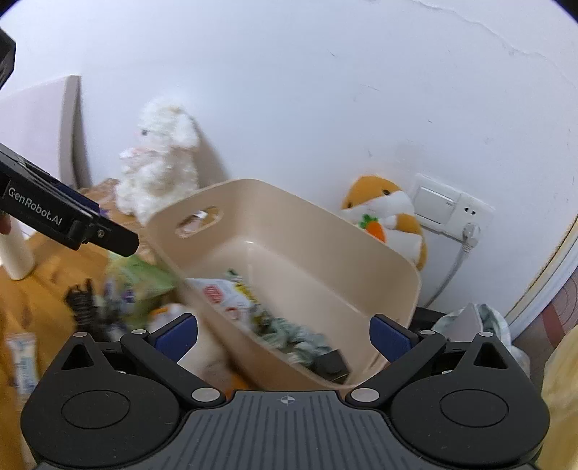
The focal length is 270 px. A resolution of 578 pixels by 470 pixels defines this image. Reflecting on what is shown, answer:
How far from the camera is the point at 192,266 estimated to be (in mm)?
390

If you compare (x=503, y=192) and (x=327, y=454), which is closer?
(x=327, y=454)

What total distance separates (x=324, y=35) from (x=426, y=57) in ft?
0.506

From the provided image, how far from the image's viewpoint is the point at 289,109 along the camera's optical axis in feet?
1.287

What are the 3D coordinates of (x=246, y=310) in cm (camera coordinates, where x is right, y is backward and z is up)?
(-4.2, -27.6, -5.9)

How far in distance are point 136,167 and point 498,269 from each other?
74.1cm

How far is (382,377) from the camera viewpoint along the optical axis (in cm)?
6.3

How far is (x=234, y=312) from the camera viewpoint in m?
0.270

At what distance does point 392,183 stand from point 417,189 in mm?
56

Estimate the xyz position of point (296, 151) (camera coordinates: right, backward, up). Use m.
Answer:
(0.016, -0.436, 0.173)

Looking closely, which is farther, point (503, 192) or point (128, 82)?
point (128, 82)

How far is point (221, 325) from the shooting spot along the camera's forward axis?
0.221 m

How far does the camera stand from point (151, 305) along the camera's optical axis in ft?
0.856

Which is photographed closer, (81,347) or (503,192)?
(81,347)

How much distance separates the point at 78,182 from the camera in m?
0.612

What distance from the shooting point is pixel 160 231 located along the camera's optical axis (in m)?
0.310

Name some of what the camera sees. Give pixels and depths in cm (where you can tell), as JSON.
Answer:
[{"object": "black cube", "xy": [330, 363], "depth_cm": 26.8}, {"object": "beige bin", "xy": [289, 195], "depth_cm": 37.8}, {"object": "white snack bag", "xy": [224, 293], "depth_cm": 27.9}, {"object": "green checked scrunchie", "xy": [300, 336], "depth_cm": 31.0}, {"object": "black clip", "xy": [81, 299], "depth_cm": 26.6}, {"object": "white cylinder", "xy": [16, 253]}]

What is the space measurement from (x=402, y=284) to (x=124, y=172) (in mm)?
492
